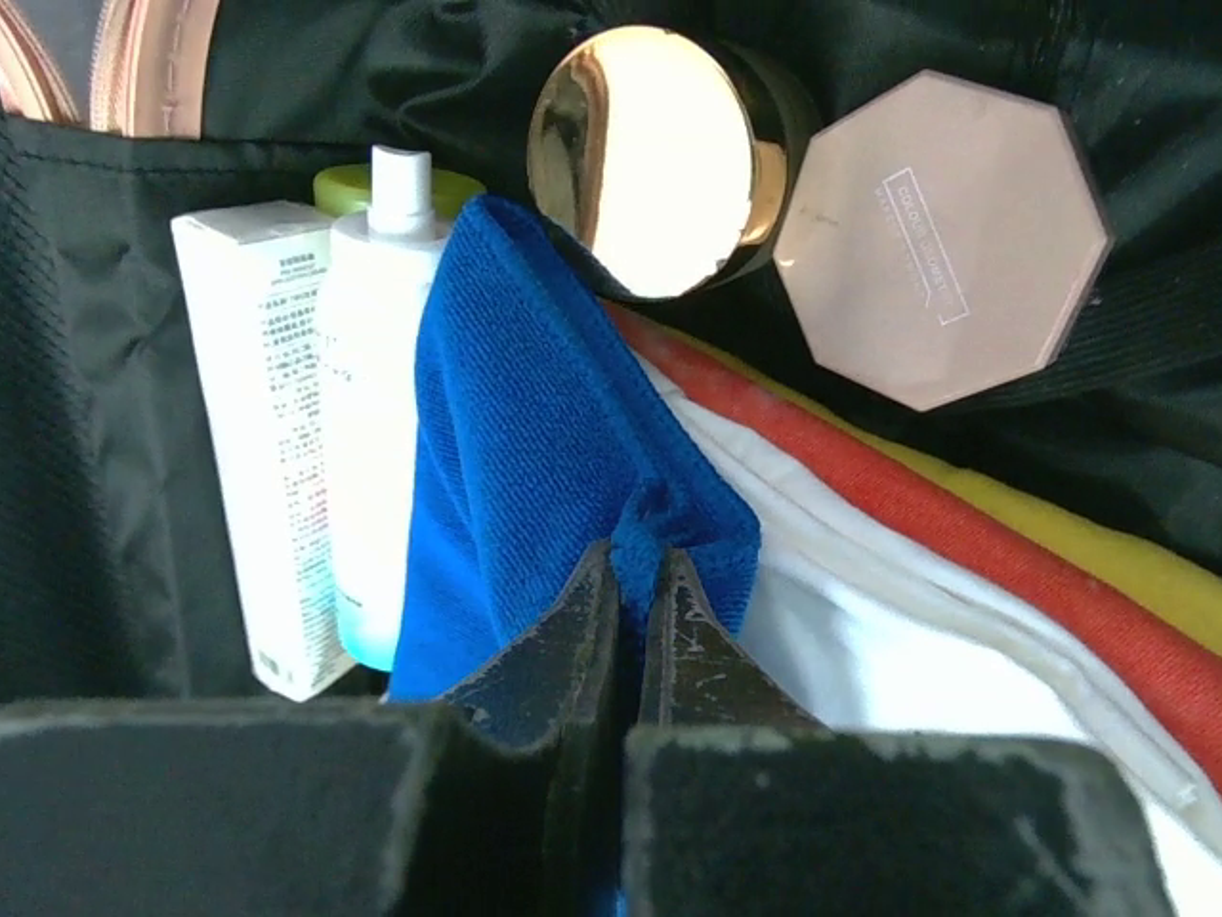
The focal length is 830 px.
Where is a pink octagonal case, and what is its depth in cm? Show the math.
Position in the image: (940, 237)
Edge pixels: (788, 294), (1088, 180)
Size in pixels = √((1088 − 788)² + (294 − 180)²) = 321 px
Real size ≈ 6.3 cm
Depth = focal length × real size ÷ size in pixels = 830 × 6.3 ÷ 321 = 16.3 cm
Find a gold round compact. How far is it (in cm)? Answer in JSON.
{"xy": [648, 161], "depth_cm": 17.2}
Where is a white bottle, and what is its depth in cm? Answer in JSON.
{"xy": [375, 383], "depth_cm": 20.8}
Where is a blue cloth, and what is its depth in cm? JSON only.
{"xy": [526, 423], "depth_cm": 17.2}
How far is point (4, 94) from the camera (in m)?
0.205
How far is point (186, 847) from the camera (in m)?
0.031
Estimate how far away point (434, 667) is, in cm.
22.7
